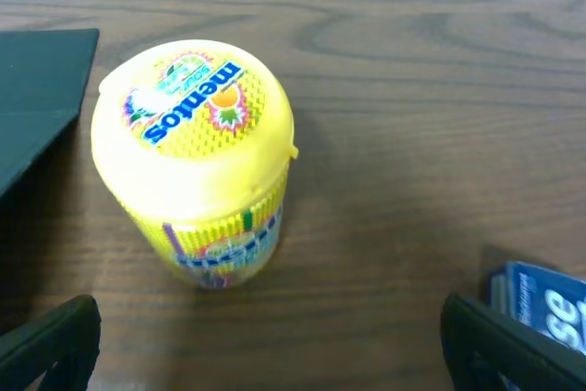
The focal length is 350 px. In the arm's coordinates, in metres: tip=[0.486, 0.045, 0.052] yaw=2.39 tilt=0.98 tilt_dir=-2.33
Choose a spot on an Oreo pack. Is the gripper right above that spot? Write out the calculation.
Oreo pack: pixel (549, 300)
Spot straight below the gripper: (265, 354)
Offset right in the picture ~ 0.112 m
Offset up in the picture ~ 0.018 m
Picture right, in the arm's axes = (cos(yaw), sin(yaw)) = (cos(2.39), sin(2.39)) = (-0.731, 0.683)
Picture up, in the arm's axes = (-sin(yaw), cos(yaw)) = (-0.683, -0.731)
Move = offset right * picture right + offset up * picture up = 0.112 * (-0.731, 0.683) + 0.018 * (-0.683, -0.731) = (-0.094, 0.063) m
Target = tip + move = (0.486, 0.045) + (-0.094, 0.063) = (0.392, 0.108) m
Length of the move = sqrt((-0.094)**2 + 0.063**2) = 0.113 m
Lined up (within 0.02 m)? 0.113 >= 0.02, so no
